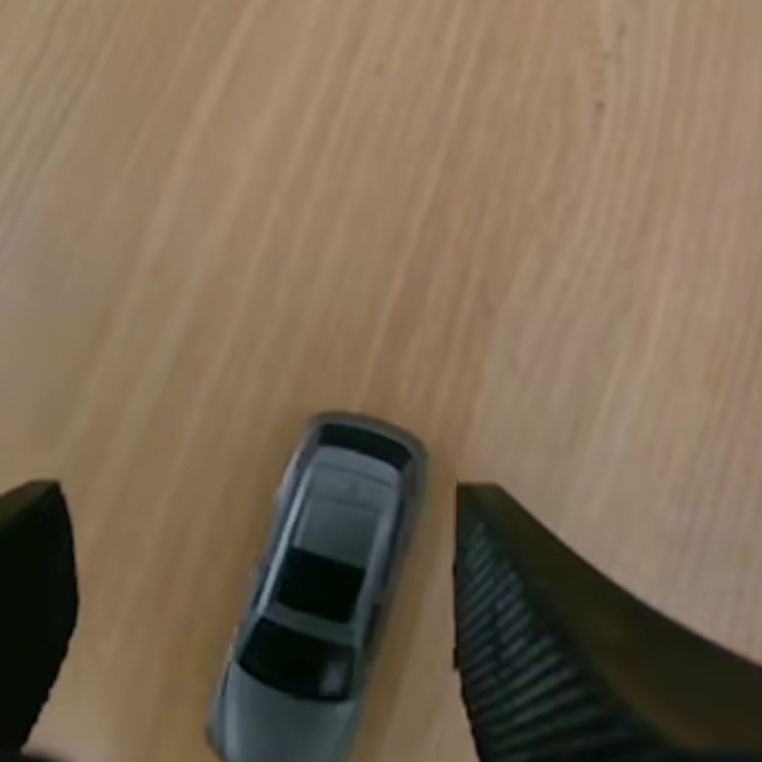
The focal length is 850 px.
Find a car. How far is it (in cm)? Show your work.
Position in the image: (289, 697)
Edge pixels: (253, 582), (385, 623)
Size in pixels = sqrt((385 - 253)^2 + (623 - 582)^2) = 138 px
Actual size ≈ 2.4 cm
Distance = focal length * actual size / size in pixels = 850 * 2.4 / 138 = 14.8 cm
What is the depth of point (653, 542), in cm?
17.5
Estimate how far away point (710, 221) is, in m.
0.193
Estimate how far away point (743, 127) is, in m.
0.200
